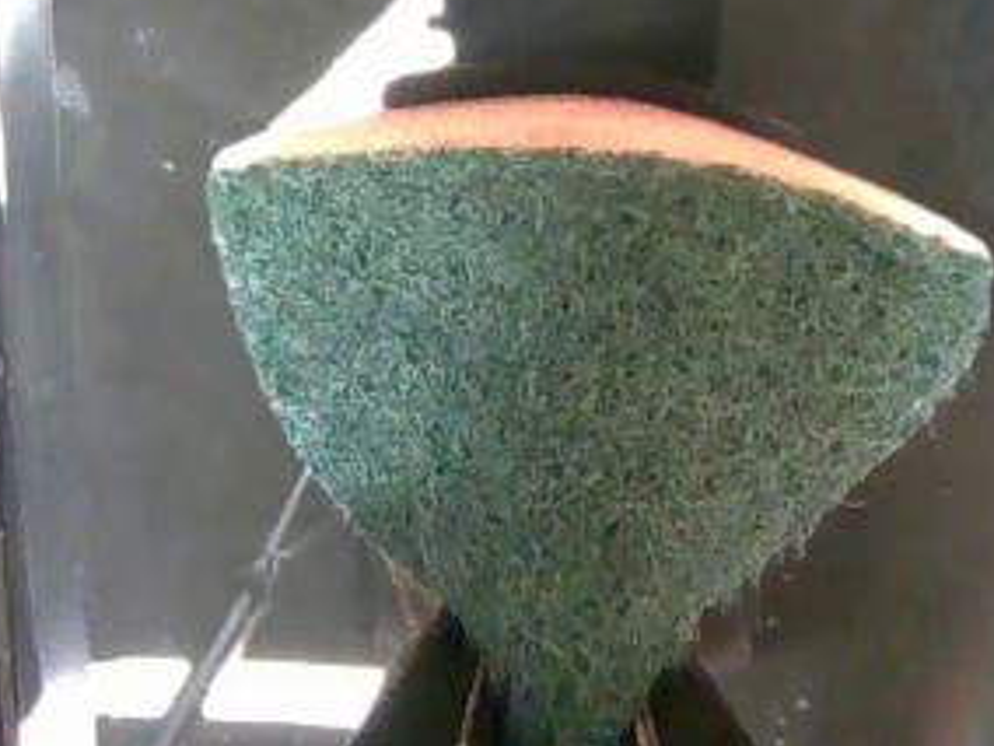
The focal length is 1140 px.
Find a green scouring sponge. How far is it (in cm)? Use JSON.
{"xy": [610, 327], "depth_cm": 8.0}
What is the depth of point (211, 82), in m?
0.124
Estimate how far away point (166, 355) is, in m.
0.131
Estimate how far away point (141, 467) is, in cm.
13.4
